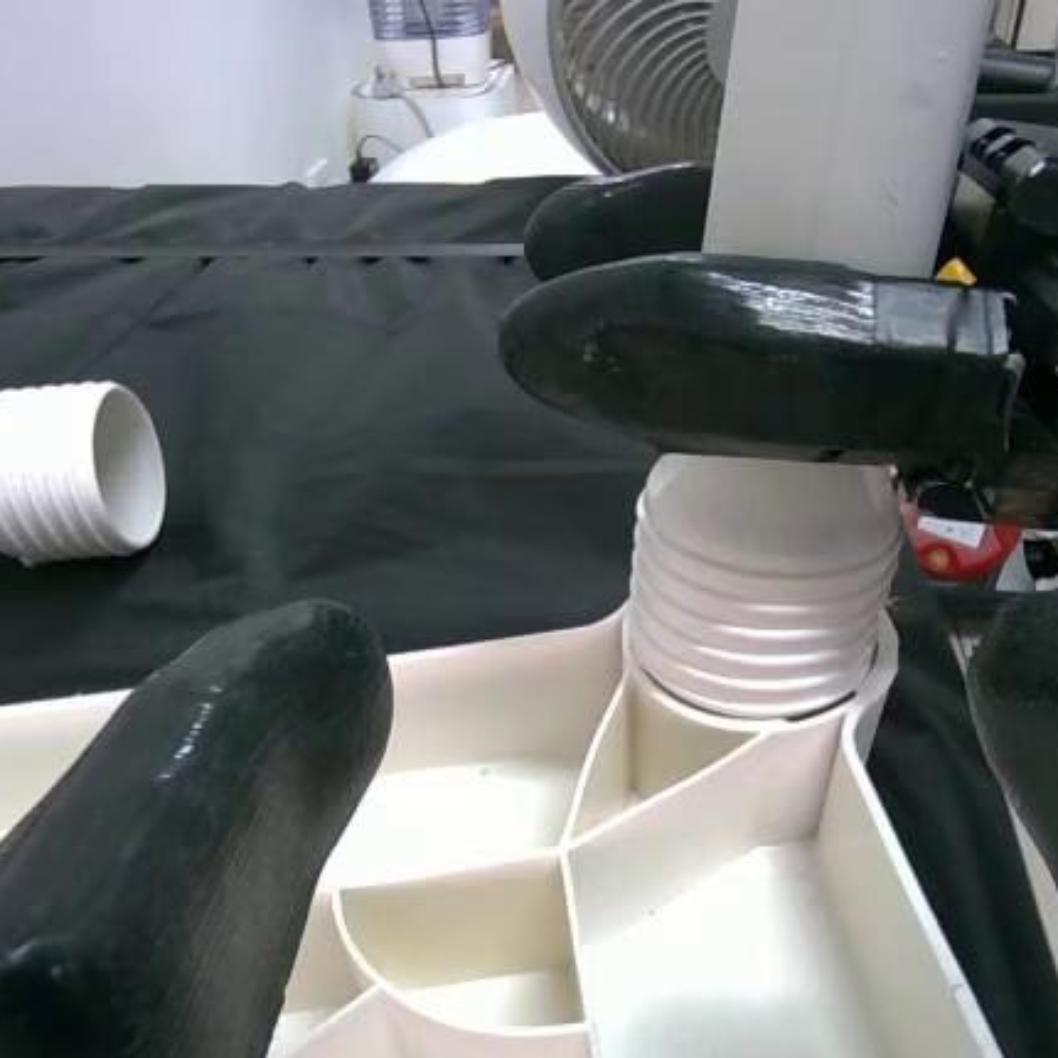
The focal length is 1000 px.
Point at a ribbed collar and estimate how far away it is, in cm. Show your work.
Position in the image: (759, 606)
Opposite edges: (631, 579), (889, 599)
Span in pixels = √((889 − 631)² + (599 − 579)²) = 259 px
Actual span ≈ 4.9 cm
Distance from the camera = focal length × actual span / span in pixels = 1000 × 4.9 / 259 = 18.9 cm
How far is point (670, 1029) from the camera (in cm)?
17.2
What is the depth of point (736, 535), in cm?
17.4
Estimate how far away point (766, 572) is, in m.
0.175
